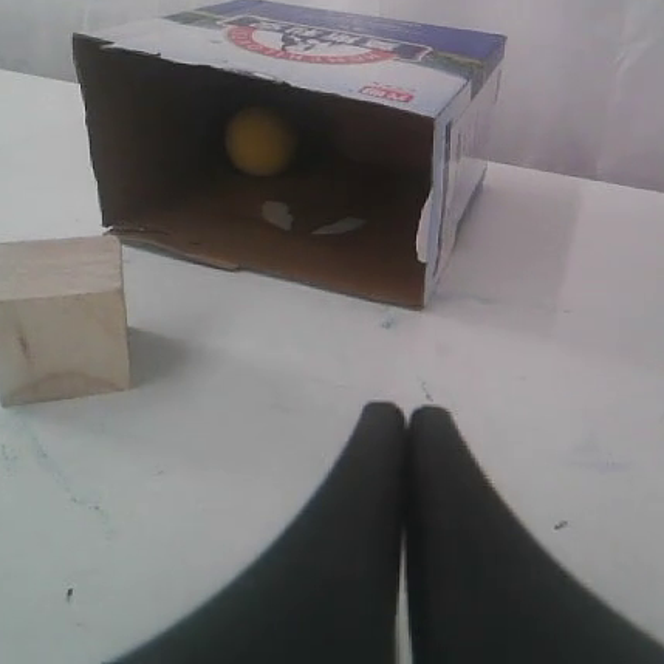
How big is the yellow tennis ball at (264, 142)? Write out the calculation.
Actual span ≈ 5.7 cm
Edge pixels: (225, 142), (294, 142)
Span in pixels = 294 - 225 = 69 px
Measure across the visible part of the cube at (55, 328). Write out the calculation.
Actual span ≈ 8.2 cm
Edge pixels: (49, 241), (61, 398)
Span in pixels = sqrt((61 - 49)^2 + (398 - 241)^2) = 157 px
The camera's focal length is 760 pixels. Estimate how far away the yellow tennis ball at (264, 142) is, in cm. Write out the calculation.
Depth = focal length * actual span / span in pixels = 760 * 5.7 / 69 = 62.8 cm
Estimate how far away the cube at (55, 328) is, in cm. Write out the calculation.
Depth = focal length * actual span / span in pixels = 760 * 8.2 / 157 = 39.7 cm
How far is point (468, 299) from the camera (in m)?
0.51
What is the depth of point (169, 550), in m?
0.32
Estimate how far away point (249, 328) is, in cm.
45.9
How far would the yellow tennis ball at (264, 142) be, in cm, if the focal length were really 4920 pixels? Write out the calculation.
Depth = focal length * actual span / span in pixels = 4920 * 5.7 / 69 = 406.4 cm
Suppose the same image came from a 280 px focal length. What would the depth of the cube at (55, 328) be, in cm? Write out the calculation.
Depth = focal length * actual span / span in pixels = 280 * 8.2 / 157 = 14.6 cm
